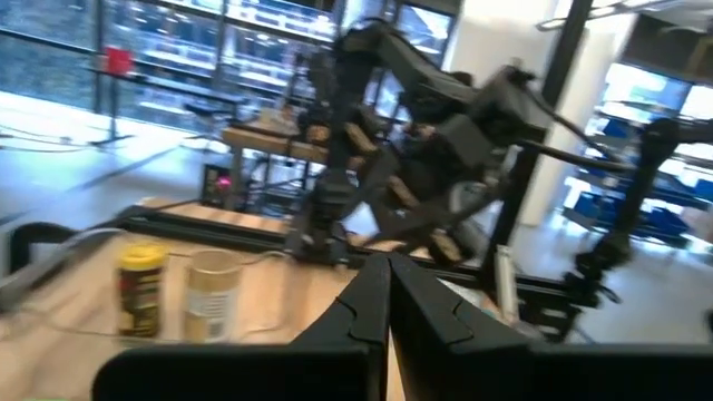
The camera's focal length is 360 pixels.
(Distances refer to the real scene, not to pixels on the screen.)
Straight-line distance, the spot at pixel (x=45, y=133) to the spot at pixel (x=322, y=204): 4369 millimeters.
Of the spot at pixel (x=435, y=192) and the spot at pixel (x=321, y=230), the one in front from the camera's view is the spot at pixel (x=435, y=192).
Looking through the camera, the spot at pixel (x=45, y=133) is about 3632 millimeters away.
